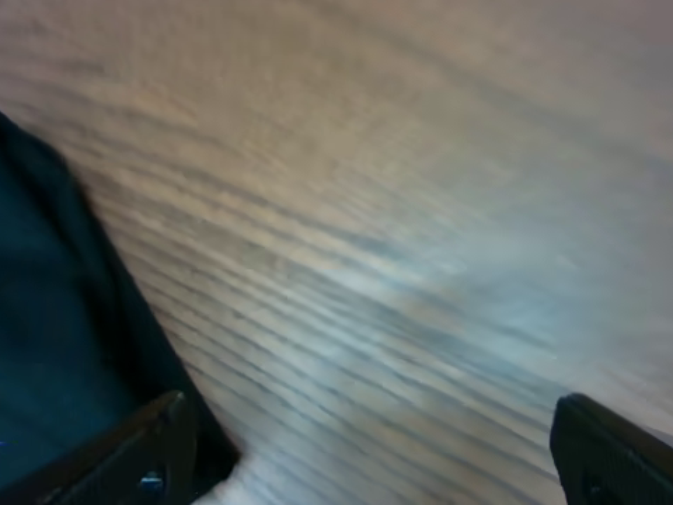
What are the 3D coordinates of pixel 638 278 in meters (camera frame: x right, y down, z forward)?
(0.127, 0.011, 0.180)

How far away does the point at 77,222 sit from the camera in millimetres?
226

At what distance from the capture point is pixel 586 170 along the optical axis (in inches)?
7.58

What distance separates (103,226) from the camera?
0.230 meters

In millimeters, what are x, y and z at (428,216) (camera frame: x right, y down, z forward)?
(42, -16, 202)

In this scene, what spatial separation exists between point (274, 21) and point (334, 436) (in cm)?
20.4

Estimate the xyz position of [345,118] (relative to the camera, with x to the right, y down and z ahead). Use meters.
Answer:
(0.005, -0.064, 0.219)

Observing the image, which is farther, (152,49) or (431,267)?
(152,49)

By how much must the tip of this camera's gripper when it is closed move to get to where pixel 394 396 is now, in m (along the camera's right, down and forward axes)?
(0.017, 0.026, 0.095)

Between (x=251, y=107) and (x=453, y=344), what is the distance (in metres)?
0.149

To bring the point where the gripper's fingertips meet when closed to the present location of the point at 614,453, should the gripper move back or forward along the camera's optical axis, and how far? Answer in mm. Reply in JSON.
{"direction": "back", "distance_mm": 26}

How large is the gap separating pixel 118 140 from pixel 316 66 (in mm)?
107

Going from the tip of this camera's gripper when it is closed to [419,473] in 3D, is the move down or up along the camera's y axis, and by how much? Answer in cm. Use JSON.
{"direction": "down", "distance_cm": 5.5}

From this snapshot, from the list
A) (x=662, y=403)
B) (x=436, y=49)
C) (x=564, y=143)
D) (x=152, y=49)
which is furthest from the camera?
(x=152, y=49)

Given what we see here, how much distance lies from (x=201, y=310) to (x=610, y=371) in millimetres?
178

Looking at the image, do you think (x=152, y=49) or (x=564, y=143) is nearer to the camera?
(x=564, y=143)

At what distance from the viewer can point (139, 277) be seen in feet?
0.727

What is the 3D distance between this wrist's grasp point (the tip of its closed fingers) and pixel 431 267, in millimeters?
112

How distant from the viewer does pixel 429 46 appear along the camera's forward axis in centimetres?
21.8

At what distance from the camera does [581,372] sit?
0.581ft

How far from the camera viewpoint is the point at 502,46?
21.1 cm

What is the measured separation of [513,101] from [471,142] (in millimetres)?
28

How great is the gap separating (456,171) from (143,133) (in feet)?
0.515

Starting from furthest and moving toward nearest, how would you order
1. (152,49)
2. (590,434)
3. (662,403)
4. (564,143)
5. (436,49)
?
(152,49) > (436,49) > (564,143) > (662,403) > (590,434)

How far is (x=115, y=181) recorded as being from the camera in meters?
0.234

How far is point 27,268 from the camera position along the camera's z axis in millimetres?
222
